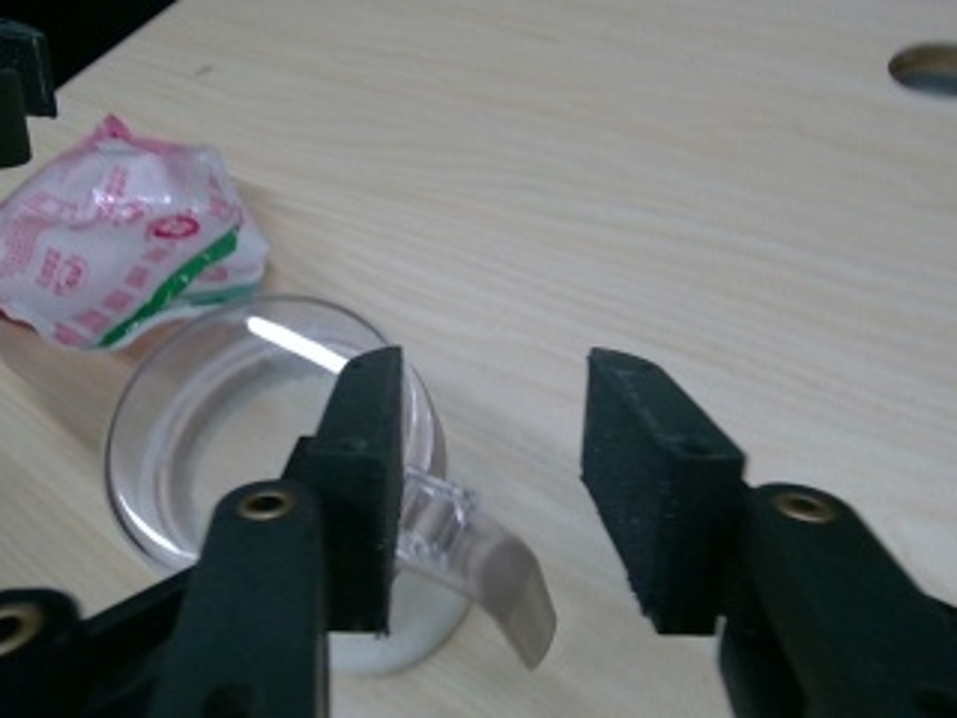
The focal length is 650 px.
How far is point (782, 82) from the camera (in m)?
0.352
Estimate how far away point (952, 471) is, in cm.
22.1
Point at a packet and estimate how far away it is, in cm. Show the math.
Position in the image: (94, 228)
Edge pixels: (19, 322), (226, 169)
Size in pixels = √((226 − 19)² + (322 − 169)²) = 257 px
Real size ≈ 11.5 cm
Distance from the camera = focal length × real size / size in pixels = 650 × 11.5 / 257 = 29.1 cm
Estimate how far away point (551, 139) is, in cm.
35.8
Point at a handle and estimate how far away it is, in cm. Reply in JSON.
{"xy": [479, 557], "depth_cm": 14.3}
